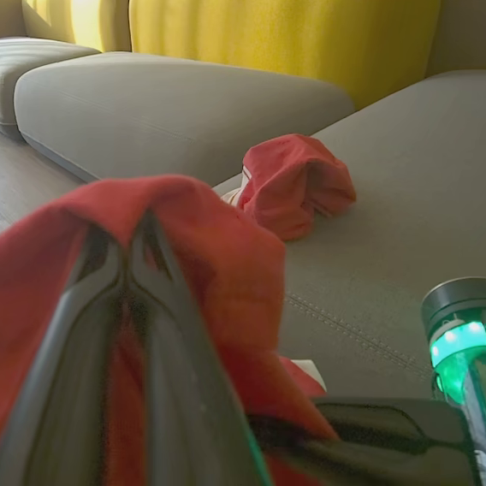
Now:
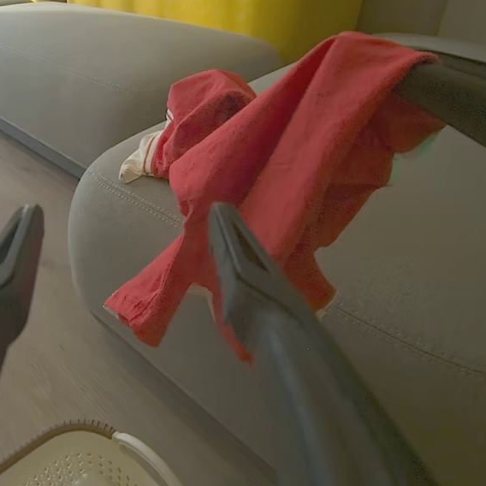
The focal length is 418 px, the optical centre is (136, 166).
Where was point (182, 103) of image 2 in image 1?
[262, 166]
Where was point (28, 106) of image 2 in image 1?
[102, 154]
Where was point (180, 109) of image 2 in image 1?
[260, 171]
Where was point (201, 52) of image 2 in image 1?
[269, 100]
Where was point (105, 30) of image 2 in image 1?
[174, 81]
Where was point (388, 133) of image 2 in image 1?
moved
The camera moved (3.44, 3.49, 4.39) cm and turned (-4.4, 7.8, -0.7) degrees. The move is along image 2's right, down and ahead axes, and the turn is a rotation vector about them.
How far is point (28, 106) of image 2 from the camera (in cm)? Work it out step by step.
Match in image 1: (102, 154)
Lens distortion: small
Corrected for the turn = (102, 154) rotated by (4.4, -7.8, 0.7) degrees = (44, 120)
Shift in x = 44 - 28 = 16 px
Pixels from centre = 44 - 136 = -92 px
Depth = (focal length * move right - pixels from centre * move ahead) / shift = (418 * 3.44 - (-92) * 4.39) / 16 = (1437.92 - (-403.88)) / 16 = 1841.8 / 16 = 115.1 cm
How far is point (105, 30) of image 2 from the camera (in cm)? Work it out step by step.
Match in image 1: (174, 81)
Lens distortion: small
Corrected for the turn = (174, 81) rotated by (4.4, -7.8, 0.7) degrees = (118, 47)
Shift in y = 47 - 30 = 17 px
Pixels from centre = 47 - 166 = -119 px
Depth = (focal length * move down - pixels from centre * move ahead) / shift = (418 * 3.49 - (-119) * 4.39) / 17 = (1458.82 - (-522.41)) / 17 = 1981.23 / 17 = 116.5 cm
